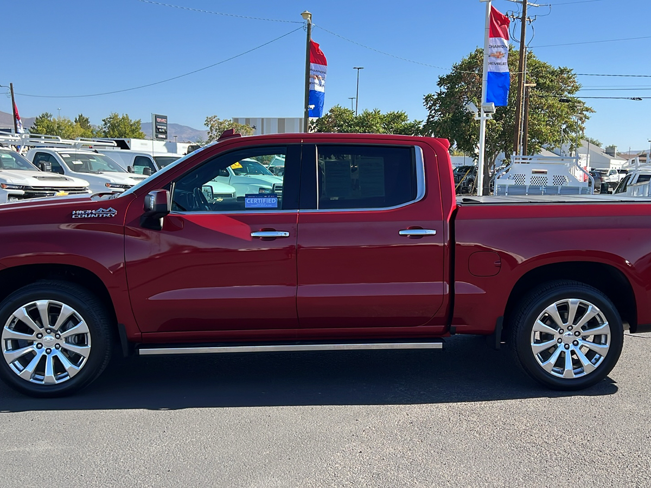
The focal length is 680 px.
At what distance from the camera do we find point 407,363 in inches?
233

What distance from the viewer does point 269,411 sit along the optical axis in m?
4.67

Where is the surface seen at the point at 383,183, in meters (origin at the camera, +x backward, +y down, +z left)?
(-4.97, -0.44, -0.43)

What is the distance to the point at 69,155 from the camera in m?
17.5

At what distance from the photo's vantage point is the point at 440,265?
4861 mm

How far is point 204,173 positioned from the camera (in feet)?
16.2

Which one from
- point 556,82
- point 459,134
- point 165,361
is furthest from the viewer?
point 556,82

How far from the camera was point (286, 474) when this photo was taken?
3.74 metres

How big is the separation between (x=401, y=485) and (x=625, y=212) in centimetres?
270

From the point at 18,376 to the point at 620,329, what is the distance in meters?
4.35

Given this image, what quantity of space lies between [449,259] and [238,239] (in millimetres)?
1505

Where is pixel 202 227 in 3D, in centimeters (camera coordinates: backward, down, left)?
(-478, -12, 86)

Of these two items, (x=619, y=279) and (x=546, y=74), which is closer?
(x=619, y=279)

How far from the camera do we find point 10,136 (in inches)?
621

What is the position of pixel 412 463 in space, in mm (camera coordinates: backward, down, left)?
(-3864, 1247, -494)

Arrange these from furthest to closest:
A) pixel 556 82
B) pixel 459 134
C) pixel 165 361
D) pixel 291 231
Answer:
1. pixel 556 82
2. pixel 459 134
3. pixel 165 361
4. pixel 291 231

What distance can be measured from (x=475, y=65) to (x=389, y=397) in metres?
37.6

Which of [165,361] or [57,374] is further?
[165,361]

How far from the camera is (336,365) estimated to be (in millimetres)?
5804

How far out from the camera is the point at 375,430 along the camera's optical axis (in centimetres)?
435

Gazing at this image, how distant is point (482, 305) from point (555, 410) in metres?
0.87

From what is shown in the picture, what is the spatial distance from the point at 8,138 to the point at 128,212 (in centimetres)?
1240

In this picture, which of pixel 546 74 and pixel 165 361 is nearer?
pixel 165 361
